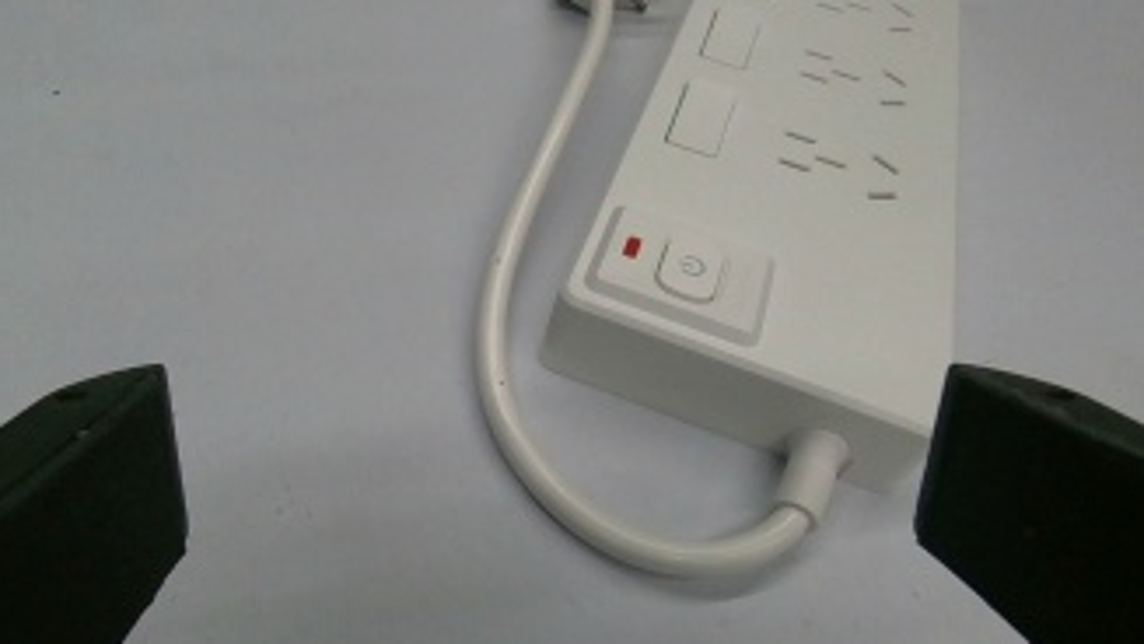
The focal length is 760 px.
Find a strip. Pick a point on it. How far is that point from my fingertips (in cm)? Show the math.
Where the fingertips would meet: pixel (568, 399), depth ≈ 11.2 cm
Strip: pixel (792, 194), depth ≈ 19.1 cm
Forward = object depth − fingertip depth = 19.1 − 11.2 = 7.9 cm
Right of the fingertips ≈ 6.4 cm
Down from the fingertips ≈ -5.0 cm
Total distance = √(forward² + right² + down²) = √(7.9² + 6.4² + (-5.0)²) = 11.3 cm
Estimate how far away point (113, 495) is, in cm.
7.5
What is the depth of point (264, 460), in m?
0.161
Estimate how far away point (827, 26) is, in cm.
23.9
